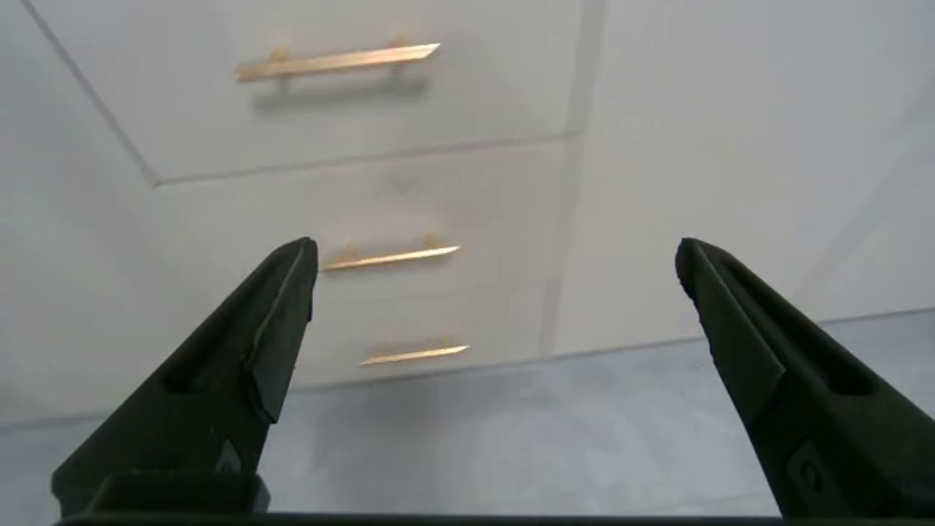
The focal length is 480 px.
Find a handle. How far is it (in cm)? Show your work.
Location: (284, 66)
Edges: (238, 68), (438, 45)
Apparent span = √((438 − 238)² + (68 − 45)²) = 201 px
Physical span ≈ 15.4 cm
Distance = focal length × physical span / apparent span = 480 × 15.4 / 201 = 36.8 cm
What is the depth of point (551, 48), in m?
0.379
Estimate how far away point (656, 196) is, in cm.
52.3
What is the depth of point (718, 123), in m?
0.456
